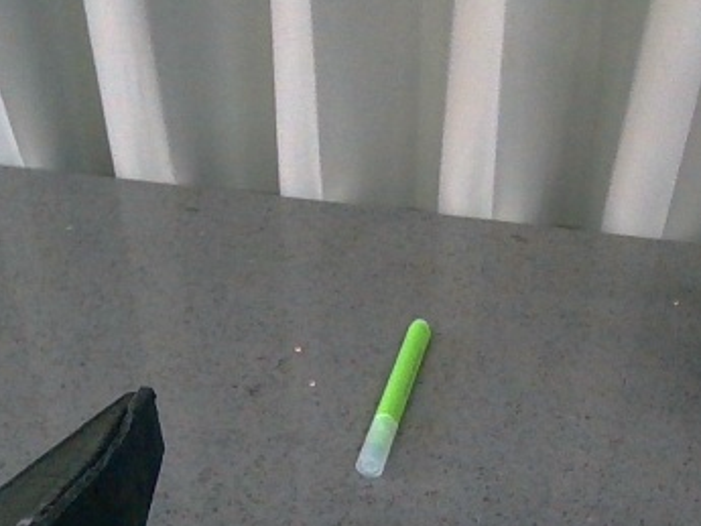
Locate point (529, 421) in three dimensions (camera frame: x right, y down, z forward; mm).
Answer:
(109, 96, 489)

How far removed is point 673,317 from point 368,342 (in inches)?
8.89

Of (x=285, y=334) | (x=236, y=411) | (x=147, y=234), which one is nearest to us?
(x=236, y=411)

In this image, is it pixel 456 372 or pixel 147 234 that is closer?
pixel 456 372

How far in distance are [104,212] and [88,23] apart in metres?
0.158

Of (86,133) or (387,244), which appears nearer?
(387,244)

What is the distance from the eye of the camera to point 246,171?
0.764m

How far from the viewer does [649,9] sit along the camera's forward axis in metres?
0.589

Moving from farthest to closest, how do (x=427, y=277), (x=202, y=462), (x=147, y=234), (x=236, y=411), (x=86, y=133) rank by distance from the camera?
(x=86, y=133) > (x=147, y=234) > (x=427, y=277) > (x=236, y=411) > (x=202, y=462)

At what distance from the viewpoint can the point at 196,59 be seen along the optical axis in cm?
70.3

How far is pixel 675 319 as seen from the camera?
0.577m

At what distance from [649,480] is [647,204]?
287mm

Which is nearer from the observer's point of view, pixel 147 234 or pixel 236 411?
pixel 236 411

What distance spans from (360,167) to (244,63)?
13.3 centimetres

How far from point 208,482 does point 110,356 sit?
134 mm

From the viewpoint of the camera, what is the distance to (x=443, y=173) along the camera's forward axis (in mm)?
700

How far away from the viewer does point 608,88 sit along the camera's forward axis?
0.642 meters

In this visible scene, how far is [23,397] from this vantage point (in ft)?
1.666

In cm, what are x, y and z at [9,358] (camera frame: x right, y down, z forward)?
(-21.9, 6.1, 53.8)

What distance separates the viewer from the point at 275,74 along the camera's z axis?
2.193ft

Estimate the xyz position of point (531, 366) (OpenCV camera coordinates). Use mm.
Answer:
(120, 69, 532)

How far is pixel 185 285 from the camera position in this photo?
2.006ft

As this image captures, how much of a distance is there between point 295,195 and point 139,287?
0.591 ft
